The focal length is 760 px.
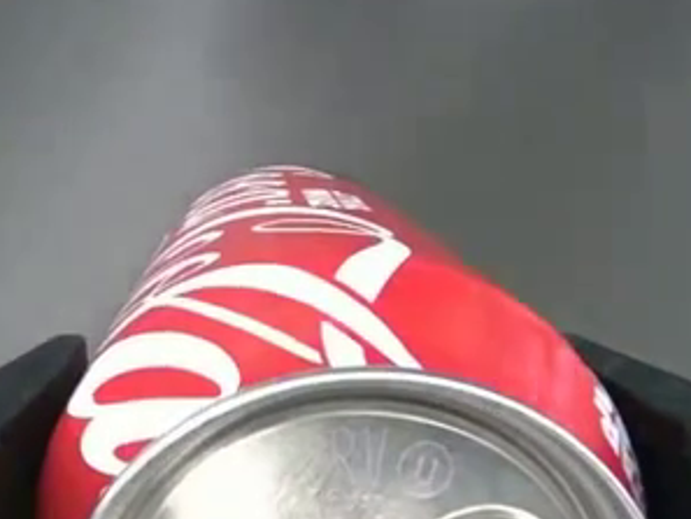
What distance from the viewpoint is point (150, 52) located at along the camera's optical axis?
0.26m

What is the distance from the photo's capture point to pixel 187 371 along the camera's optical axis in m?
0.07

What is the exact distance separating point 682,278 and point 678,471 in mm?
235

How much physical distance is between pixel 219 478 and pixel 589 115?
0.26 m

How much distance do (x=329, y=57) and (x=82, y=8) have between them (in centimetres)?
9.2

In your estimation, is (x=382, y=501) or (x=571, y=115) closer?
(x=382, y=501)

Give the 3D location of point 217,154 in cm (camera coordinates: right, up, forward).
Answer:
(-4.6, 3.7, 26.5)

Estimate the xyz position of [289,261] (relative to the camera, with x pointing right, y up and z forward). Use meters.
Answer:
(-0.007, 0.000, 0.085)

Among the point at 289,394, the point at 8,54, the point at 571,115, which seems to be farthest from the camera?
the point at 571,115

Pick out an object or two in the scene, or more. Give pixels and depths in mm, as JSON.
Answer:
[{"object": "red soda can", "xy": [338, 429], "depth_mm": 67}]

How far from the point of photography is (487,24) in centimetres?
29.1

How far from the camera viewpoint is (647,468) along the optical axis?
3.25 inches

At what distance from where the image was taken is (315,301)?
3.03 inches

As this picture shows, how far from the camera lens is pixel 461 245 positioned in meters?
0.28

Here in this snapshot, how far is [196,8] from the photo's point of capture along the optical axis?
27.0cm

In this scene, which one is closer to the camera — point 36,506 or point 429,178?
point 36,506

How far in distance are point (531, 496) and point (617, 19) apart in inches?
10.74

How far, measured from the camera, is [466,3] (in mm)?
290
